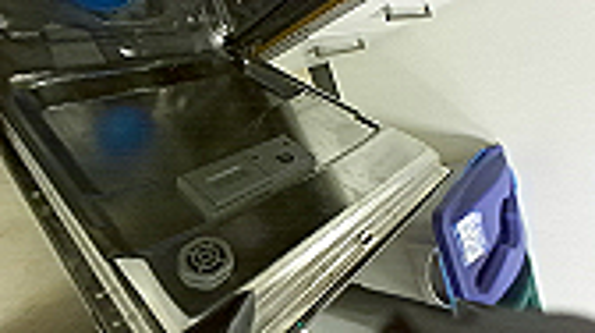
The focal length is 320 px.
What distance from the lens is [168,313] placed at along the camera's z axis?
28.3 cm

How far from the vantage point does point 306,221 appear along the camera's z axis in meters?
0.398

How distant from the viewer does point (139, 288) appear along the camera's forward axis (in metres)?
0.297

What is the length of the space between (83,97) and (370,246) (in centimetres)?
56.3

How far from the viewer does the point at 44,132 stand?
1.565ft

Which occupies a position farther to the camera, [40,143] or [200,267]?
[40,143]

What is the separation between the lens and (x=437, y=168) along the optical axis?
590 millimetres

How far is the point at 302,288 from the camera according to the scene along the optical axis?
0.355 m

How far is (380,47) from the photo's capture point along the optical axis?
1.100 metres

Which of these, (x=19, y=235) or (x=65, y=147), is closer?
(x=65, y=147)

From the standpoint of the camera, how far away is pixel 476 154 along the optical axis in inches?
35.89

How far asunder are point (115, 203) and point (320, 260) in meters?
0.260

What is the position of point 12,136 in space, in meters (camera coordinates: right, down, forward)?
(-0.408, -0.043, 0.459)

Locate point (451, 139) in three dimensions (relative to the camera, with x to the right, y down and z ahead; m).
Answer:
(0.514, -0.089, 1.071)

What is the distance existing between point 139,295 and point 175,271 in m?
0.036

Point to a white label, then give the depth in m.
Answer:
(472, 239), 0.711 m

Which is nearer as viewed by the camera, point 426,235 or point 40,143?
point 40,143

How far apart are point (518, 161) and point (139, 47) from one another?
1.087m
